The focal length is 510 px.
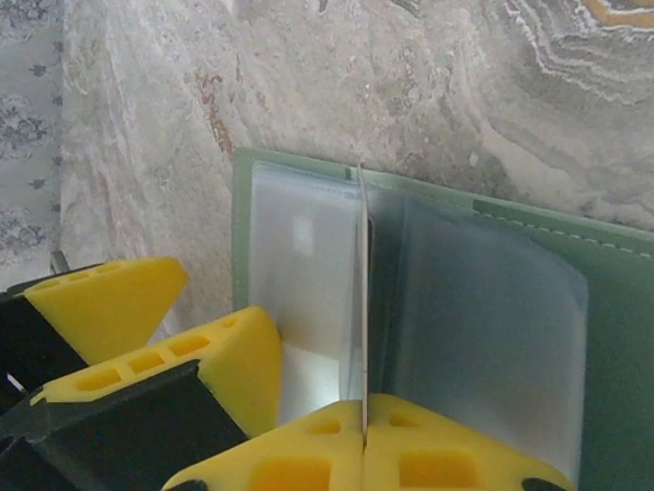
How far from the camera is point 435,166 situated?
11.8 cm

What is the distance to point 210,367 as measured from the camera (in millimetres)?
130

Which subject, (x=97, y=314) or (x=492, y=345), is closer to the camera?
(x=492, y=345)

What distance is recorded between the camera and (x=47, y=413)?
0.12 m

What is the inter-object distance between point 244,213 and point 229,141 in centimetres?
3.1

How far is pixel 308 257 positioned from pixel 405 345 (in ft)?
0.14

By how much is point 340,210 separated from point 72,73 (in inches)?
15.22

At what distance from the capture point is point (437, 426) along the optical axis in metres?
0.08

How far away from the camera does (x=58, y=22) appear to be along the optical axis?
1.627ft

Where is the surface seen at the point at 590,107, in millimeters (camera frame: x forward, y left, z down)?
(87, -47, -25)

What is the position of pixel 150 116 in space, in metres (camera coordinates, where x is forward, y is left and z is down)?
(0.278, 0.095, -0.070)

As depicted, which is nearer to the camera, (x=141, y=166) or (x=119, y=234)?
(x=141, y=166)

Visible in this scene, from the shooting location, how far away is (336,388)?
146 millimetres

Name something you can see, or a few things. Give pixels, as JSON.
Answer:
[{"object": "credit card", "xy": [363, 294]}]

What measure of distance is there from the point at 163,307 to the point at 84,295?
3.4cm

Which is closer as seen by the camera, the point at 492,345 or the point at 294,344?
the point at 492,345

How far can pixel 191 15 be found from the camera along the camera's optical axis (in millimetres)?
227

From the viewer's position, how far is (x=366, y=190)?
0.13 meters
